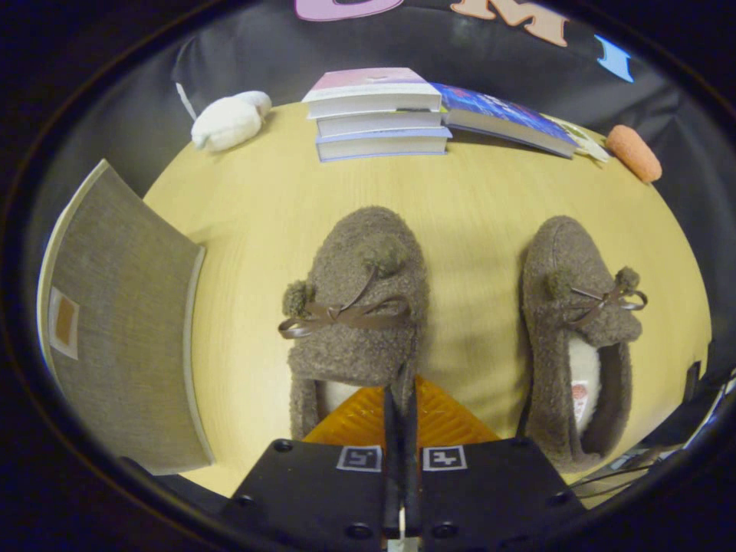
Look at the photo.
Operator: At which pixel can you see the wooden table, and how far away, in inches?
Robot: x=267, y=223, 10 inches
